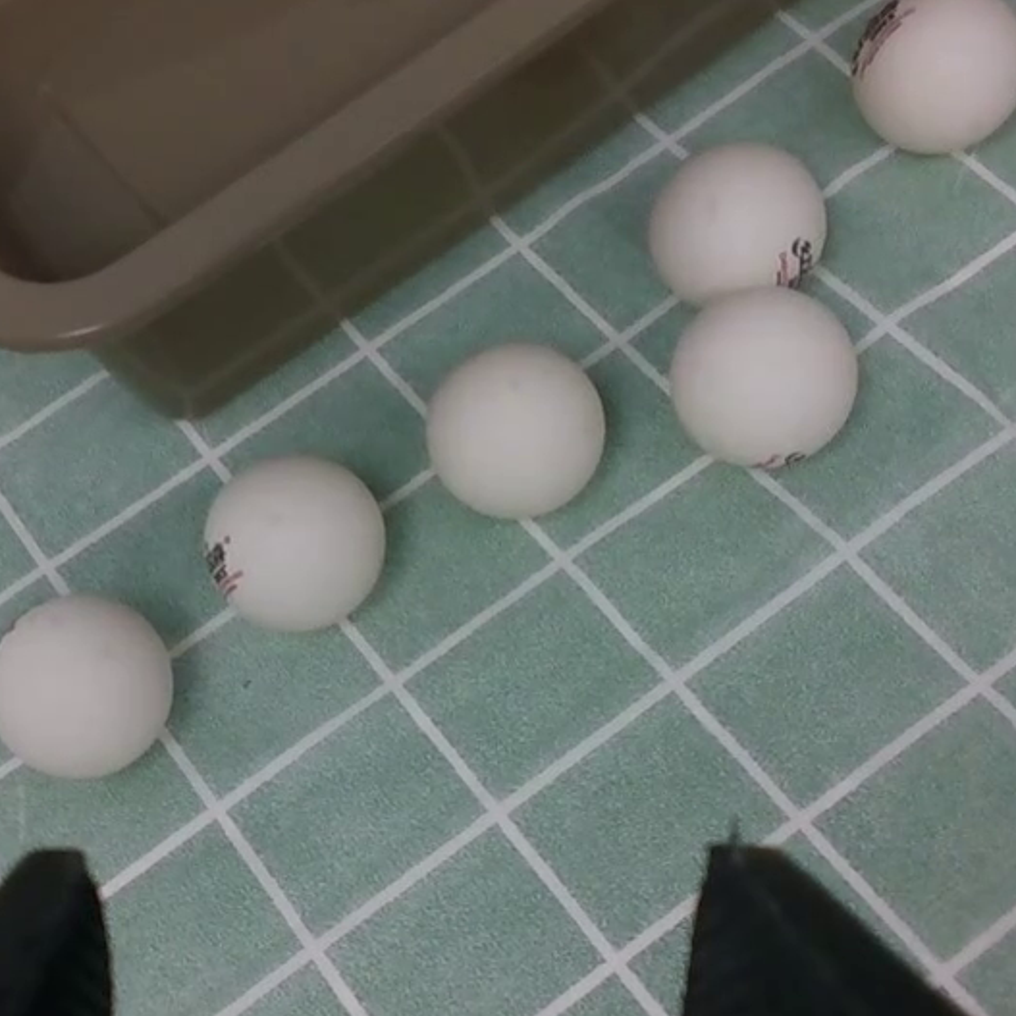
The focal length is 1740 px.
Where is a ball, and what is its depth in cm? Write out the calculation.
Location: (515, 413)
Endpoints: (427, 431), (604, 431)
Size in pixels = 604 - 427 = 177 px
Real size ≈ 3.9 cm
Distance from the camera = focal length * real size / size in pixels = 1740 * 3.9 / 177 = 38.3 cm
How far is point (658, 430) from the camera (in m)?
0.406
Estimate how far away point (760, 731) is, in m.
0.367
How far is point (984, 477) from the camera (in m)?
0.387
